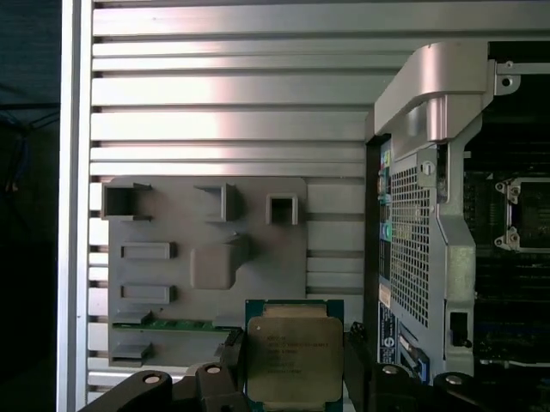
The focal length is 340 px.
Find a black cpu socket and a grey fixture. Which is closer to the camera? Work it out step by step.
Black cpu socket: at (526, 215), depth ≈ 33.6 cm
Grey fixture: at (207, 249), depth ≈ 23.0 cm
Comparison: 23.0 < 33.6
Closer to the camera: grey fixture
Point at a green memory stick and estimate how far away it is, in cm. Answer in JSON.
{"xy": [173, 323], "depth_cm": 36.0}
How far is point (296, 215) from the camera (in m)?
0.325
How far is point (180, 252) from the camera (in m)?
0.372
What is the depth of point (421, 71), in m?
0.204
